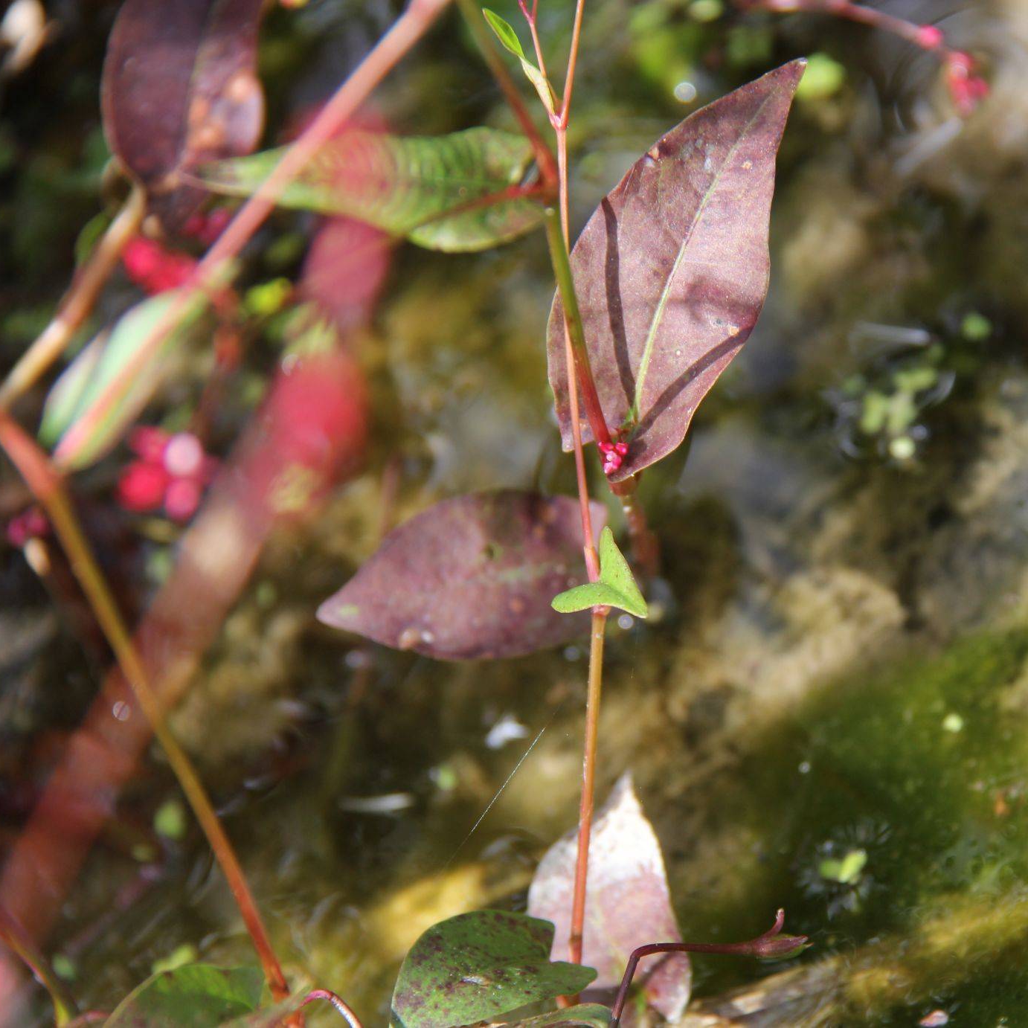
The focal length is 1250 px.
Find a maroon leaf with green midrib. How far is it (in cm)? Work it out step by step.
Location: (677, 268)
Opposite edges: (612, 477), (794, 60)
Apparent size = sqrt((794 - 612)**2 + (477 - 60)**2) = 455 px
Real size ~ 5.0 cm
Distance from the camera = focal length * real size / apparent size = 1250 * 5.0 / 455 = 13.7 cm
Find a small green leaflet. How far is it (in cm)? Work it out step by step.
Location: (407, 186)
Opposite edges: (197, 173), (542, 207)
Apparent size = sqrt((542 - 197)**2 + (207 - 173)**2) = 347 px
Real size ~ 4.0 cm
Distance from the camera = focal length * real size / apparent size = 1250 * 4.0 / 347 = 14.4 cm
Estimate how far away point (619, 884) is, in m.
0.16
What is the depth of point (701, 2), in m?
0.20
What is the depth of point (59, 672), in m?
0.20
